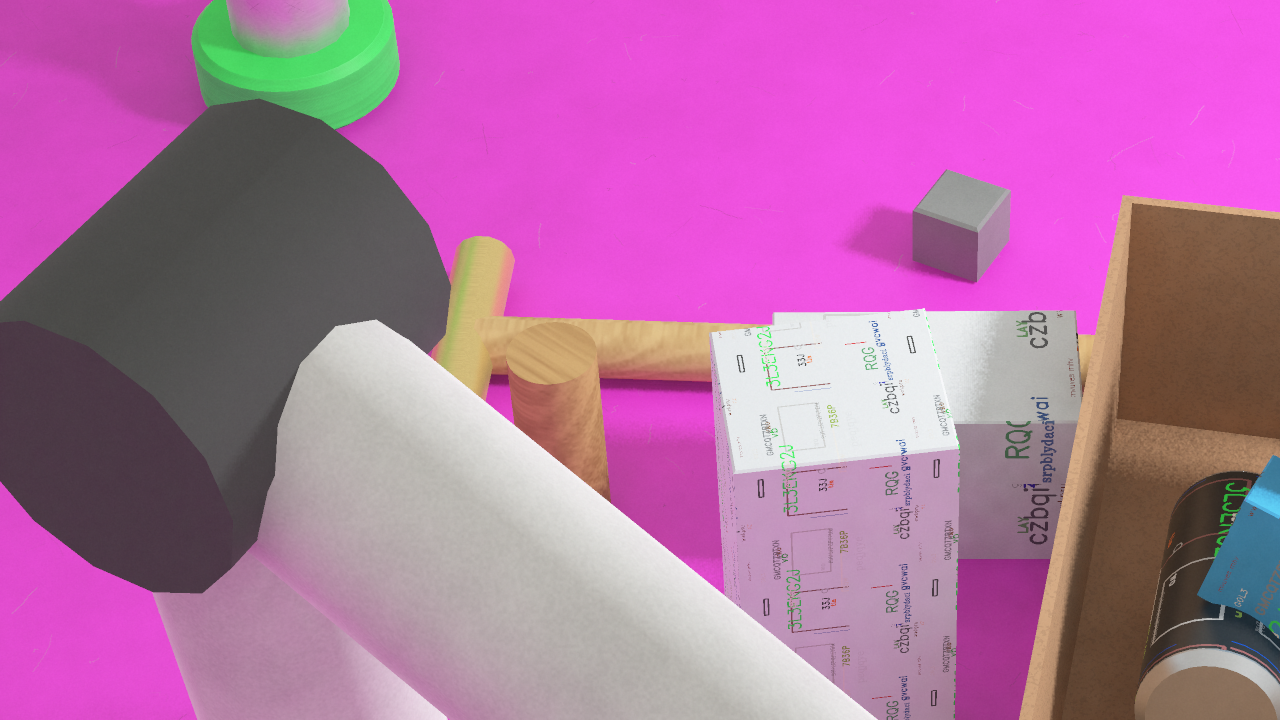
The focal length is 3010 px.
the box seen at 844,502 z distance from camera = 38.4 in
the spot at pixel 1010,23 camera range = 56.8 in
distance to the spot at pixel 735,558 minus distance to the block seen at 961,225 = -11.4 in
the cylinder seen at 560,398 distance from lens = 45.6 in
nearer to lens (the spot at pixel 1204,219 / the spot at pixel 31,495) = the spot at pixel 31,495
